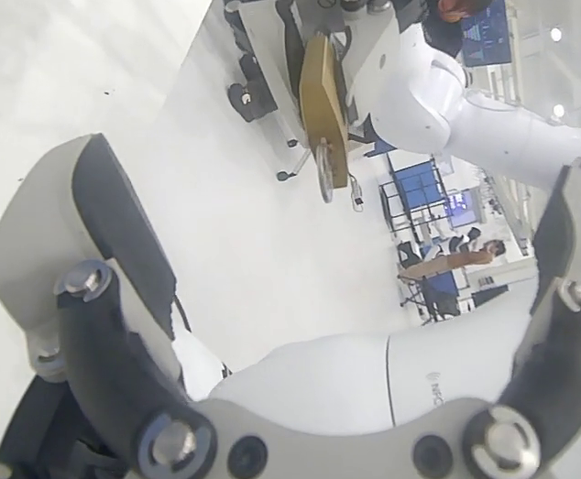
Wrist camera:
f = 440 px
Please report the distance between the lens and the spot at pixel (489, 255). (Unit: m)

4.92

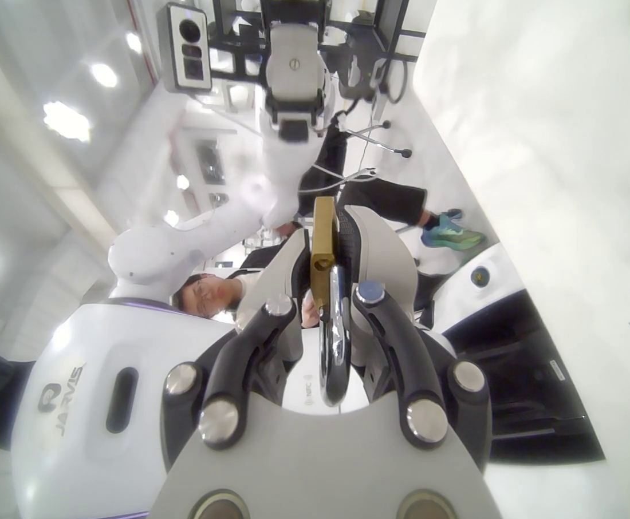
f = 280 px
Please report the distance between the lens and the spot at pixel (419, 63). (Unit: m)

0.42

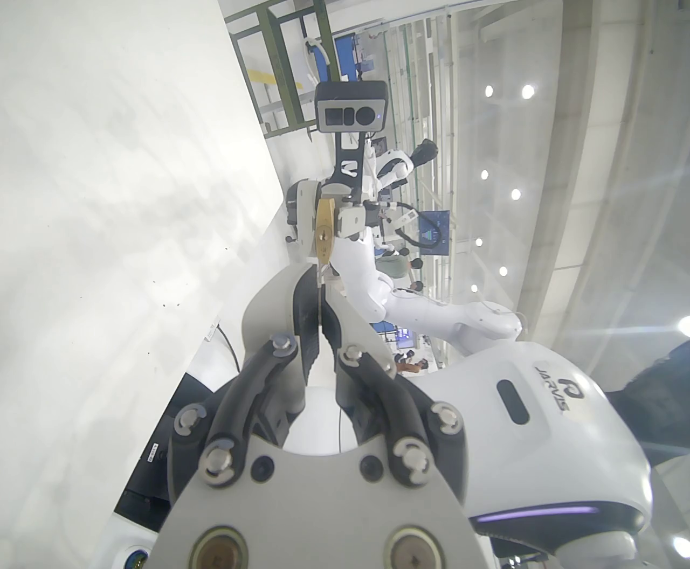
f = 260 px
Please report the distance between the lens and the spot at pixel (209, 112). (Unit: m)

0.43

